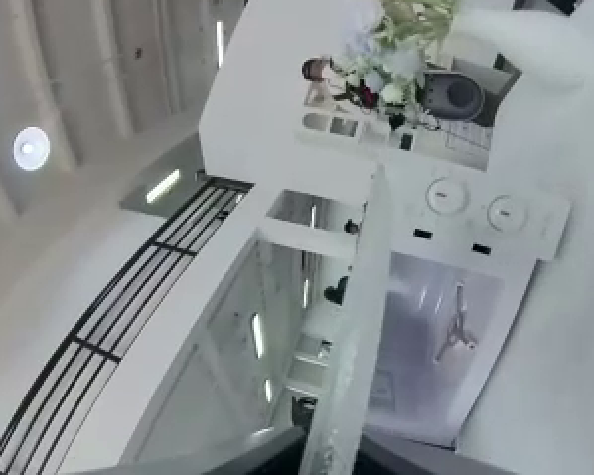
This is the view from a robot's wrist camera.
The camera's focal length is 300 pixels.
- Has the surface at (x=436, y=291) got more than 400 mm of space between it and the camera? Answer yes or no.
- Yes
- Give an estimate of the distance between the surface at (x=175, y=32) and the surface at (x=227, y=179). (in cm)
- Approximately 311.0 cm.
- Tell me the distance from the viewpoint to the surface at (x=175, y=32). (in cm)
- Its depth is about 504.7 cm.
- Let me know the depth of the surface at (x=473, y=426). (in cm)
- Approximately 36.2 cm.
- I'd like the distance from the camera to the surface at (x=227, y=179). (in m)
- 4.784 m, roughly.
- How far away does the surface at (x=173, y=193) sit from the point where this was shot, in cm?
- That's 473.0 cm.
